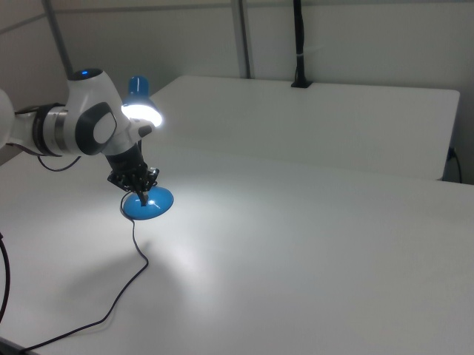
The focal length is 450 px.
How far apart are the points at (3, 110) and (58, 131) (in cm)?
19.0
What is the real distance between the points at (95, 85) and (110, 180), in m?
0.274
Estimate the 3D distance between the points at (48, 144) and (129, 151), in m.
0.183
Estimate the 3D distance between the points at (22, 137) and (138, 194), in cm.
32.0
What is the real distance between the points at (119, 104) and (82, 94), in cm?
8.9
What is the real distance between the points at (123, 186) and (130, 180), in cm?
3.3
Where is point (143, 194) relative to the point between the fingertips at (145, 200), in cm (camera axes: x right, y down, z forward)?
0.0, -1.6, -2.4
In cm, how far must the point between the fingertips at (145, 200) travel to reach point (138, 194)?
3.5
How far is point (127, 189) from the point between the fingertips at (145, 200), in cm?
5.8
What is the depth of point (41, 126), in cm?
85.1
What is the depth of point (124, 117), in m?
0.956
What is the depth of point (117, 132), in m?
0.948
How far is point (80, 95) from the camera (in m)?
0.858
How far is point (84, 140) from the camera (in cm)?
83.8
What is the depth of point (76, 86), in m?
0.863
